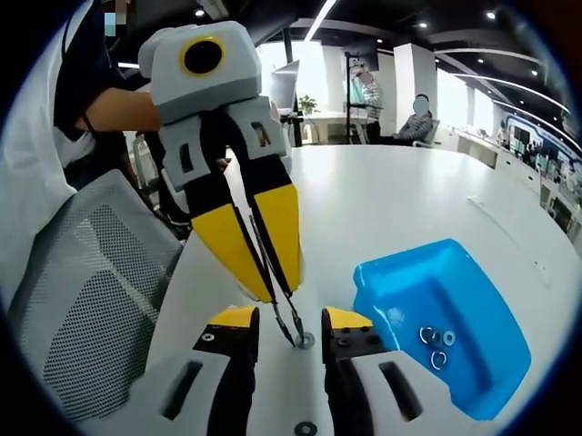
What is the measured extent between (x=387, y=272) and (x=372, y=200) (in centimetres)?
20.3

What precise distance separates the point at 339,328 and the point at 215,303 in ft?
0.45

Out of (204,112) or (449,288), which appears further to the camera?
(449,288)

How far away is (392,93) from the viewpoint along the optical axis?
3.13 meters

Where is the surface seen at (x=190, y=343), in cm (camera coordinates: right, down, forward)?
(-9.3, 11.1, 13.1)

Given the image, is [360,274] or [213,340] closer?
[213,340]

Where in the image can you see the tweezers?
(297, 322)

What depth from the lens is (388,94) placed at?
3.17 meters

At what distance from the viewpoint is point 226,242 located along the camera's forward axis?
0.08m

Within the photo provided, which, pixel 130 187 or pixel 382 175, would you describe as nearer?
pixel 130 187

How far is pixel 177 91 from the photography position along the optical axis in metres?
0.08

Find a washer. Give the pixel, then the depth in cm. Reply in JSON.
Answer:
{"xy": [306, 341], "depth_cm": 13.7}

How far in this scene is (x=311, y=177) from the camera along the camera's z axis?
0.41m

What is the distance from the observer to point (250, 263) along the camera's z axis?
0.07 metres

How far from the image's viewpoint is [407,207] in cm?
28.9

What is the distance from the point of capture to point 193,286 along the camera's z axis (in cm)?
18.9

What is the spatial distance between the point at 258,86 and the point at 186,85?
0.05 meters

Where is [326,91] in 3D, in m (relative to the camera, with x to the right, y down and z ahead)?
(0.673, -2.655, 3.198)

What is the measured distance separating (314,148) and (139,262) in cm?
61.1
